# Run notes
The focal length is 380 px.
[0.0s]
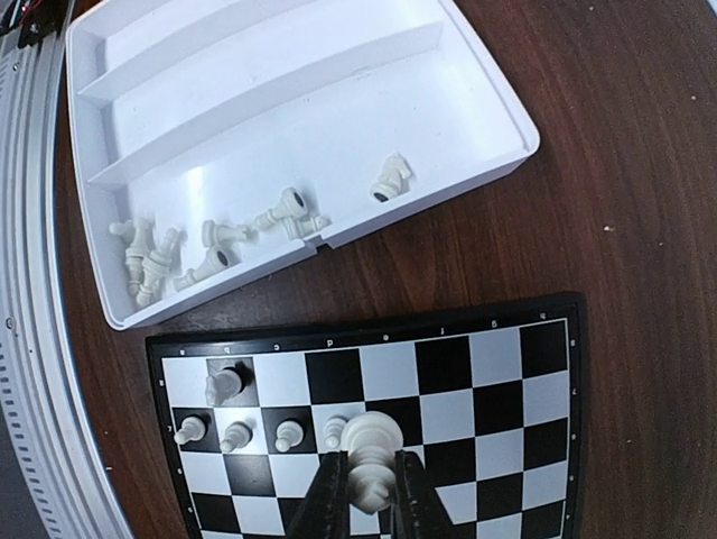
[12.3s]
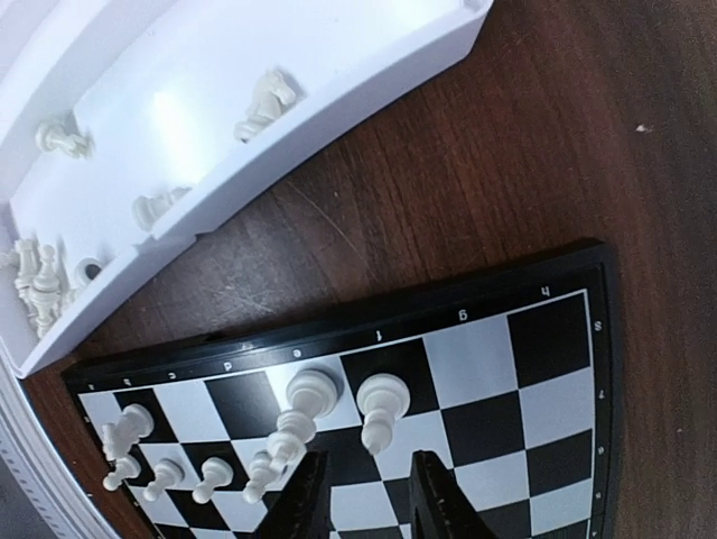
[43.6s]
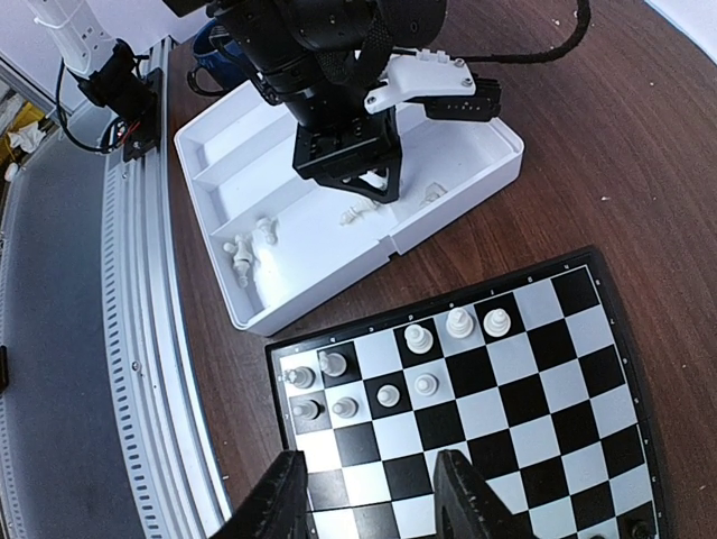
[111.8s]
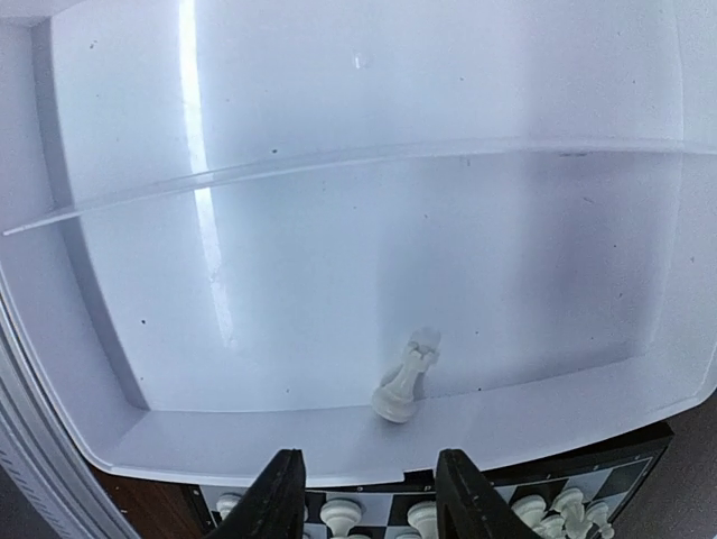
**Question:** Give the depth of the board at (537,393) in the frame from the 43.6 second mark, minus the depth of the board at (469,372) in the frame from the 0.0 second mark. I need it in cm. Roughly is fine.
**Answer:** 3

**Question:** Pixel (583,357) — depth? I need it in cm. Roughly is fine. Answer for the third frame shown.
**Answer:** 24

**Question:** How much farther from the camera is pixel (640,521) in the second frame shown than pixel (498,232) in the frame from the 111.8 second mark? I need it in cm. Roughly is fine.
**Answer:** 3

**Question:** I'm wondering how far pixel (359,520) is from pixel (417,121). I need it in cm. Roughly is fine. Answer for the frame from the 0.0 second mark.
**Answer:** 26

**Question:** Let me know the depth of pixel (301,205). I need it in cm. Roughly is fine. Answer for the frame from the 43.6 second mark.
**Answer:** 36

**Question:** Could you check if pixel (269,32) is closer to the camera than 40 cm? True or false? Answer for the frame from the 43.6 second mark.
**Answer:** True.

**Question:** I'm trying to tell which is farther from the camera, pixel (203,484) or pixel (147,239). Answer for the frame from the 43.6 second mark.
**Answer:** pixel (147,239)

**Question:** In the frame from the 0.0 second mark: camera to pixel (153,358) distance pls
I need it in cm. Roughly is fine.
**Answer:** 22

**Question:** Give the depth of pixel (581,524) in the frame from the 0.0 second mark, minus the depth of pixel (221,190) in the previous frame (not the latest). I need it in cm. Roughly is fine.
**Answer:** -18

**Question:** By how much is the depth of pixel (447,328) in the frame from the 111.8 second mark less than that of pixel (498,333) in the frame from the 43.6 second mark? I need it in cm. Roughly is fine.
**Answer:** 12

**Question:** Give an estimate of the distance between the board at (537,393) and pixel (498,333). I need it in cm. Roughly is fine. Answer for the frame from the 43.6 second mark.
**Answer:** 5

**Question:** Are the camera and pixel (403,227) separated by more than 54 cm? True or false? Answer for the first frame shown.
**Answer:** False.

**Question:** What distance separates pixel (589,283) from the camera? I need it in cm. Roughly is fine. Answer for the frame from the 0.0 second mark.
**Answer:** 22

